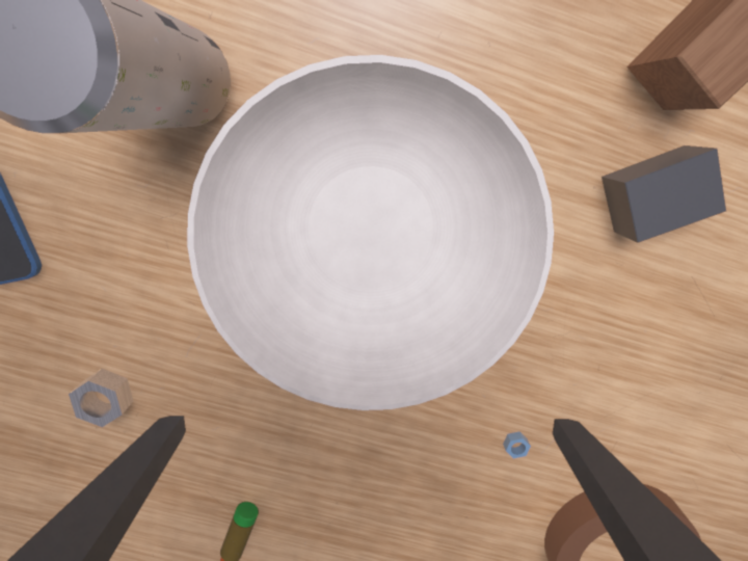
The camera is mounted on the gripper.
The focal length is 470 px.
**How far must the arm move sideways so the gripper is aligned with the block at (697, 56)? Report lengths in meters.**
The side-to-side move that centers the gripper on the block at (697, 56) is 0.154 m to the right.

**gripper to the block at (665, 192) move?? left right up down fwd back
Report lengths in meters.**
For the jaws to reach the block at (665, 192), they need to travel 0.164 m to the right, 0.028 m up and 0.177 m forward.

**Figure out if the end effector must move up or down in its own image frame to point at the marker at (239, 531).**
To point right at the marker at (239, 531), the image-frame shift for the gripper is down.

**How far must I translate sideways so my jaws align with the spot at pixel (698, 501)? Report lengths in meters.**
Laterally, the spot at pixel (698, 501) lies away from the gripper tips by 0.259 m to the right.

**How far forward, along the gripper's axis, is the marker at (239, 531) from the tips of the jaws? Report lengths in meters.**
Along the tool axis, the marker at (239, 531) sits beyond the tool tip by 0.195 m.

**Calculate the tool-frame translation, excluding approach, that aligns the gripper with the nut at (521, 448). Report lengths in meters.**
Relative to where the gripper currently aims, the nut at (521, 448) lies 0.111 m to the right and 0.164 m down.

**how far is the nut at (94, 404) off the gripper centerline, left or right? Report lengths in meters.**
For the fingers to line up with the nut at (94, 404), the hand should shift 0.196 m to the left.

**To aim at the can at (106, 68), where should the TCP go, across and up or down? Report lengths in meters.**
Depth aside, aligning with the can at (106, 68) needs a move of 0.082 m to the left and 0.080 m up.

